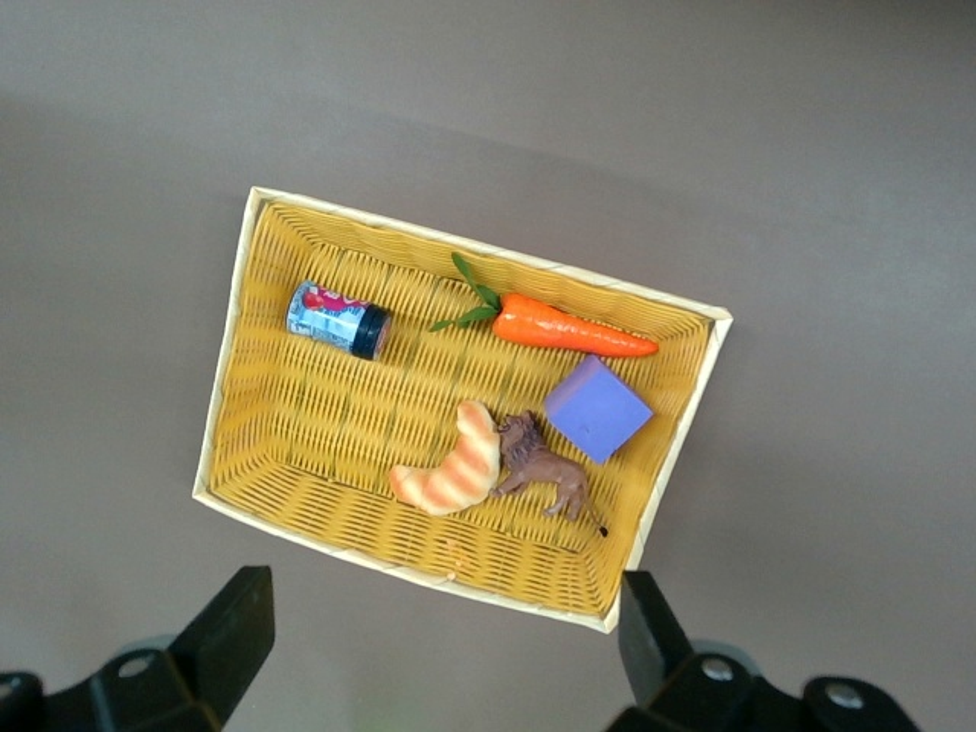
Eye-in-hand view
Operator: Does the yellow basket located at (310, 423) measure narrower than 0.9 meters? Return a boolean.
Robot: True
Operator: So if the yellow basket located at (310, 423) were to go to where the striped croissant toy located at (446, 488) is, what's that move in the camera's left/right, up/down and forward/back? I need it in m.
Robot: Right by 0.131 meters, then down by 0.054 meters, then back by 0.036 meters.
